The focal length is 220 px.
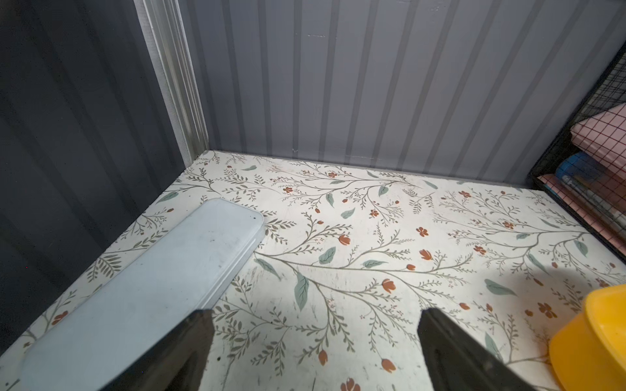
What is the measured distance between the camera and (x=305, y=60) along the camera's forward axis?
1.222ft

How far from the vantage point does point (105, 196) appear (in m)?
0.29

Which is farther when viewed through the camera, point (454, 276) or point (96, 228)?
point (96, 228)

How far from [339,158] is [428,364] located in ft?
1.32

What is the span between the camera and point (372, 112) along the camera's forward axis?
408 millimetres

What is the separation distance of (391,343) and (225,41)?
1.517 feet

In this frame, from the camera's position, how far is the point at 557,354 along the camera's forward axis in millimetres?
193

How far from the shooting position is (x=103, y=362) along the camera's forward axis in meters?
0.16

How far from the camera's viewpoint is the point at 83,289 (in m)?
0.22

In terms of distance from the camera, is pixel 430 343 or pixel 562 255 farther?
pixel 562 255

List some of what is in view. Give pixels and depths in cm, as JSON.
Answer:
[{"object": "pale blue flat rectangular case", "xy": [152, 287], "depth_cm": 19.6}]

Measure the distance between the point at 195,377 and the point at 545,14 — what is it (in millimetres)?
528

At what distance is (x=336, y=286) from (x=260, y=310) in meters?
0.08

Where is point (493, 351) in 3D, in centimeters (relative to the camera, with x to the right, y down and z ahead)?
(16.9, 13.6, 20.4)

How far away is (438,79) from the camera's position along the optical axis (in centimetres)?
36.6

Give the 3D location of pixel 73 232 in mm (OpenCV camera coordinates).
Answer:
(-284, 41, 260)

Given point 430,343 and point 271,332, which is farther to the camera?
point 271,332

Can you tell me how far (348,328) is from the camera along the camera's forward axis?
8.33 inches
